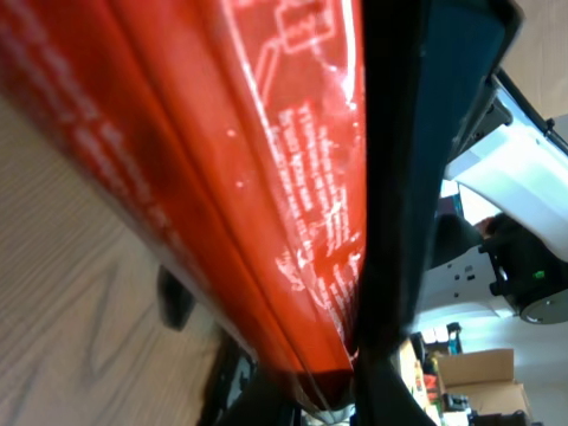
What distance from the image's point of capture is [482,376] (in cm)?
278.1

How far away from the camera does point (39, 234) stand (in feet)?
1.068

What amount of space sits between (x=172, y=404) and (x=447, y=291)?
12.13 inches

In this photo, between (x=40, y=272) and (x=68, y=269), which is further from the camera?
(x=68, y=269)

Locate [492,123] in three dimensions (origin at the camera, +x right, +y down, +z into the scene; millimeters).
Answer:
(122, -52, 213)

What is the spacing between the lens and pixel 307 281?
6.2 cm

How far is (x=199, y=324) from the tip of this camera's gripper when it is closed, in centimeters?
42.3

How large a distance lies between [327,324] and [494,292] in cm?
33.2

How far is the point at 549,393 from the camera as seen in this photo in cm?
383.2

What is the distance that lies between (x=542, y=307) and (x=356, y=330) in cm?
31.7

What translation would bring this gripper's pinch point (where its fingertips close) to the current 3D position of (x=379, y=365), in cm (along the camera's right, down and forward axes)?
(1.0, -0.6, -2.5)

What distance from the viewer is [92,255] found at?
0.367 meters

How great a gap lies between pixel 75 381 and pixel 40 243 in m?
0.115

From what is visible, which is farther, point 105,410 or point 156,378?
point 156,378

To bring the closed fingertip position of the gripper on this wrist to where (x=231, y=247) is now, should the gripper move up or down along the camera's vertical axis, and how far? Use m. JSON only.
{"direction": "up", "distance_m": 0.029}

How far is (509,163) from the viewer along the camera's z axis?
23.0cm

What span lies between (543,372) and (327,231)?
195.95 inches

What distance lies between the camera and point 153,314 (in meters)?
0.420

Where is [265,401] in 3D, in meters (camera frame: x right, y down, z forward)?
(-0.003, 0.030, 0.062)

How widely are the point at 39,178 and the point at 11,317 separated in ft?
0.375

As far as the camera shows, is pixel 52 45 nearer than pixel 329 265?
Yes

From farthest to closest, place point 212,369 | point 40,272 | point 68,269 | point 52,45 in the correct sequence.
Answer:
point 212,369, point 68,269, point 40,272, point 52,45

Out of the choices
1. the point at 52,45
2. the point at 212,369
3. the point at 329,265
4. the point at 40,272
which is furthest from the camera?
the point at 212,369

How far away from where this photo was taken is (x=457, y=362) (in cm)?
282.0

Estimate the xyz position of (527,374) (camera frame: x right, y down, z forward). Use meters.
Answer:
(2.608, 1.738, 3.880)

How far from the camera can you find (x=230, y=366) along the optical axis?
1.666 feet

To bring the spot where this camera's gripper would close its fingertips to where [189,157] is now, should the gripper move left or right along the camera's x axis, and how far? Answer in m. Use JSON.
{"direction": "left", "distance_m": 0.018}
